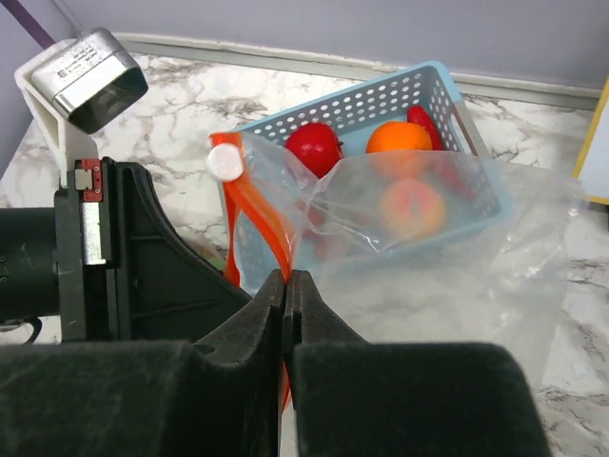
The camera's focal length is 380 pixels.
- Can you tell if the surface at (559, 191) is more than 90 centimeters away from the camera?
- no
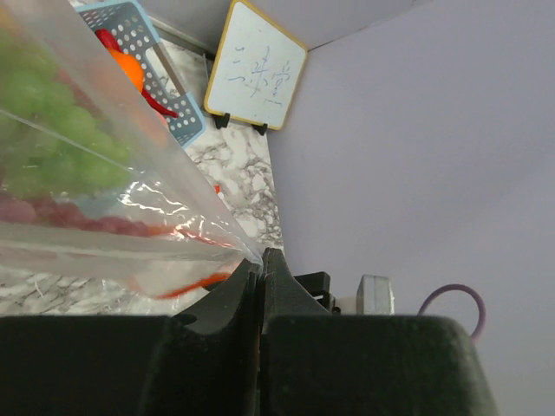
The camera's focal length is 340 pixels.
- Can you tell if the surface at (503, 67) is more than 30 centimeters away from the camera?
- yes
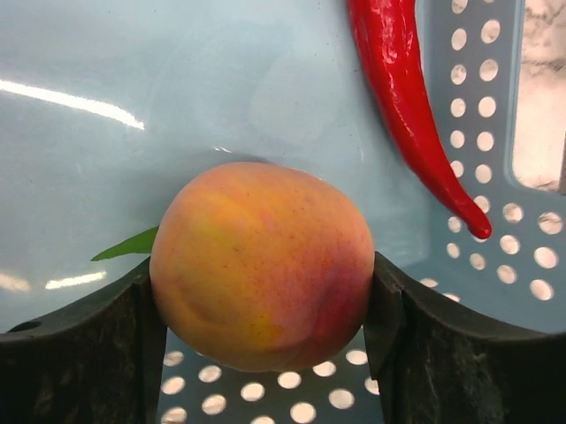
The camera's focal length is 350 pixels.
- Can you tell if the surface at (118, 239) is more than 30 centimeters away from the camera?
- no
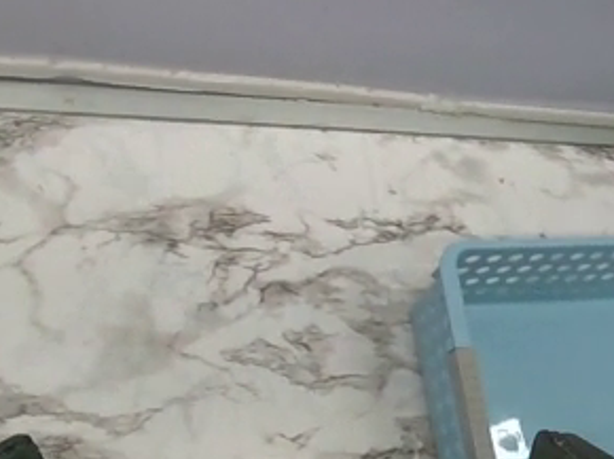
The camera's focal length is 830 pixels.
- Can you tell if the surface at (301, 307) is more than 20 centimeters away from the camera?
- yes
